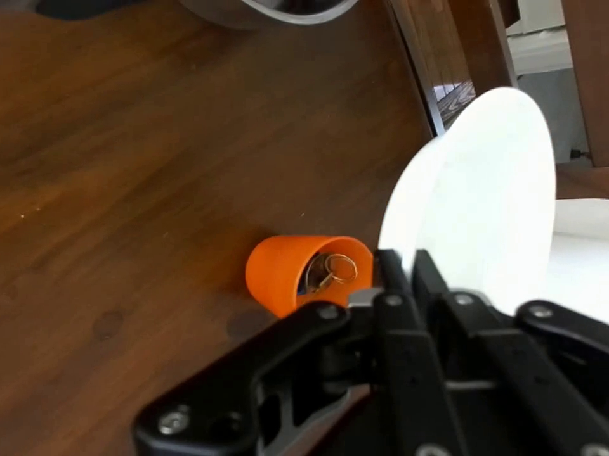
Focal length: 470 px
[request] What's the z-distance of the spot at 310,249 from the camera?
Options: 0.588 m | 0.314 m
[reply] 0.314 m
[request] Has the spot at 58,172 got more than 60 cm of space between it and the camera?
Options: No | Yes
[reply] No
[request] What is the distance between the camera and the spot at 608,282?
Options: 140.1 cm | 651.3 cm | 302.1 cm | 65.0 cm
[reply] 65.0 cm
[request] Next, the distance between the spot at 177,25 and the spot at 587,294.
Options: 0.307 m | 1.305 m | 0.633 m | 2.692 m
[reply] 0.633 m
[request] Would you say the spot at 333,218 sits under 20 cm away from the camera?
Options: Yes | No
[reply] No
